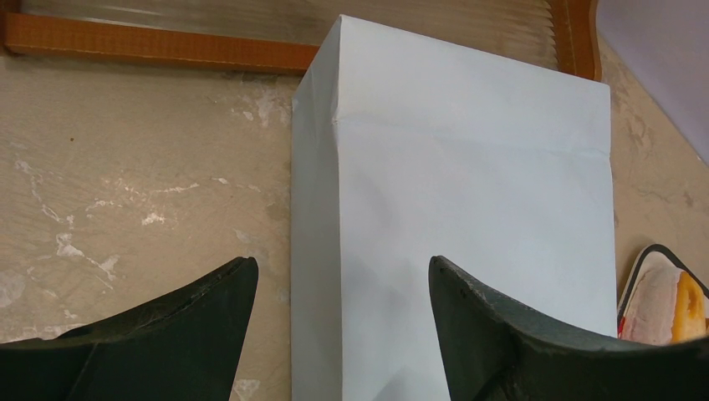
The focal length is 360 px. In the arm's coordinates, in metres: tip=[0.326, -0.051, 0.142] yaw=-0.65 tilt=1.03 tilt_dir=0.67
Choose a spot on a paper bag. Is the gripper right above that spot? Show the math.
Paper bag: at (451, 137)
Spot straight below the gripper: (281, 259)
Error right in the image ~ 0.071 m
Error up in the image ~ 0.069 m
Image right, in the arm's axes = (cos(yaw), sin(yaw)) = (cos(-0.65), sin(-0.65)) = (0.796, -0.605)
Image up, in the arm's axes = (-sin(yaw), cos(yaw)) = (0.605, 0.796)
Move = error right * image right + error up * image up = 0.071 * (0.796, -0.605) + 0.069 * (0.605, 0.796) = (0.098, 0.012) m
Target = tip + move = (0.326, -0.051) + (0.098, 0.012) = (0.424, -0.039) m
Length of the move = sqrt(0.098**2 + 0.012**2) = 0.099 m
Lined up (within 0.02 m)? 0.099 >= 0.02, so no
